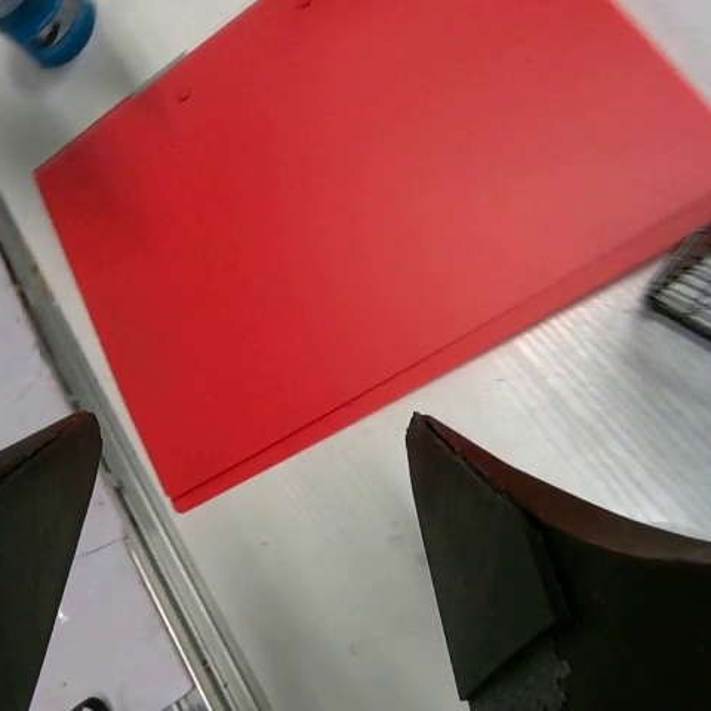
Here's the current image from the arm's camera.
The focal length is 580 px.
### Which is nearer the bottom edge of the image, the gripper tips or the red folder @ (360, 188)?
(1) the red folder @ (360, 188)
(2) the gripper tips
2

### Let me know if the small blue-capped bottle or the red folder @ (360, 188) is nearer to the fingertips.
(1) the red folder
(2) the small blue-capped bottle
1

